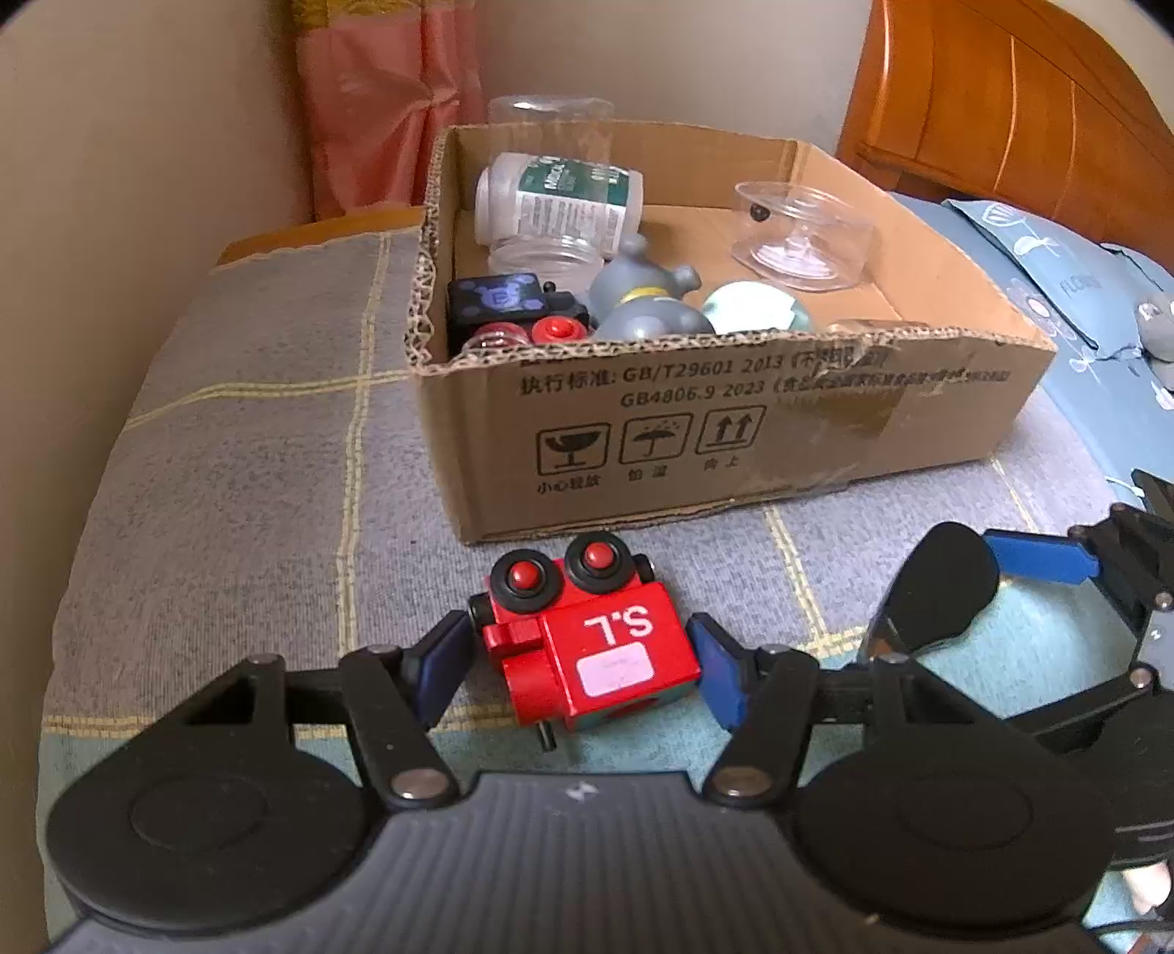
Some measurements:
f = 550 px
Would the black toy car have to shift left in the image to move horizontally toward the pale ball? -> no
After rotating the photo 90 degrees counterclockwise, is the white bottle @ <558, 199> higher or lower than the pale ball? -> lower
